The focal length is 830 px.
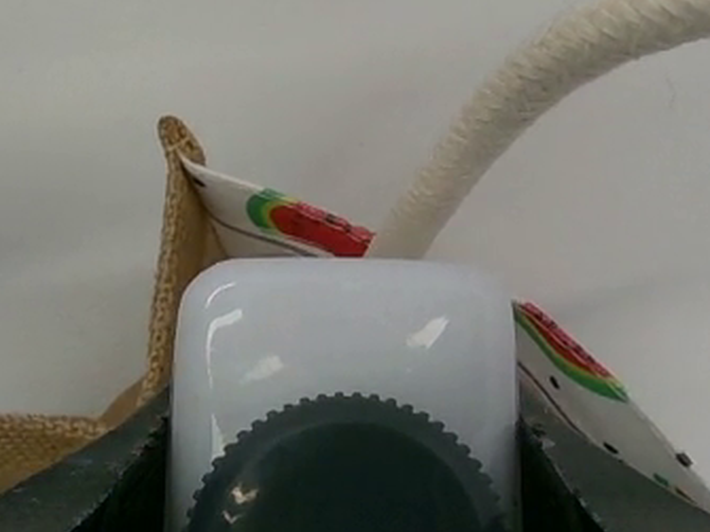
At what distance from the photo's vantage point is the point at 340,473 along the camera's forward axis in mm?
84

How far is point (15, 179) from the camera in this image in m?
0.341

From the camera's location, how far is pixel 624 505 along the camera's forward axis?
8.6 cm

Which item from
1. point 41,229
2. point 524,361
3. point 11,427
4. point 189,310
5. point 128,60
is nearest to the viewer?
point 189,310

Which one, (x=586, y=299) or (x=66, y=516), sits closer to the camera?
(x=66, y=516)

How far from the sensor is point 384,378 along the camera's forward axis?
10.3 centimetres

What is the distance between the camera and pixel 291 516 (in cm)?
8.3

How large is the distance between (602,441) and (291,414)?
0.116m

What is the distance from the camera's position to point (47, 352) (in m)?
0.316

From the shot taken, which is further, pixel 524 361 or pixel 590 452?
pixel 524 361

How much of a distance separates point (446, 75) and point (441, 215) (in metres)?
0.242

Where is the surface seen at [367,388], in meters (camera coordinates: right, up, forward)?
(0.002, -0.015, 0.103)

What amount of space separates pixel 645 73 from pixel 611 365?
142mm

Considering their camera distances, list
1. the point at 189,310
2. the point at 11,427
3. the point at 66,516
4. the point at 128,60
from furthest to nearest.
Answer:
the point at 128,60, the point at 11,427, the point at 189,310, the point at 66,516

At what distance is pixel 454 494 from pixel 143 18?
33.5 cm

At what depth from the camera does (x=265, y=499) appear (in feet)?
0.275

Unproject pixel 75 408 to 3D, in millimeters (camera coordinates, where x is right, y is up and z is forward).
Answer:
(-104, -53, 310)

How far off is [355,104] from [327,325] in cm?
27.2

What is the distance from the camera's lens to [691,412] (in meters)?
0.325

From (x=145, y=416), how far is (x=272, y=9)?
296 millimetres

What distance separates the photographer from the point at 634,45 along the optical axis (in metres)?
0.101

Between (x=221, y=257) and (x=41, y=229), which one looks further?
(x=41, y=229)

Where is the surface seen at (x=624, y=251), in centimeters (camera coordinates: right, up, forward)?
(11.3, 0.6, 34.8)
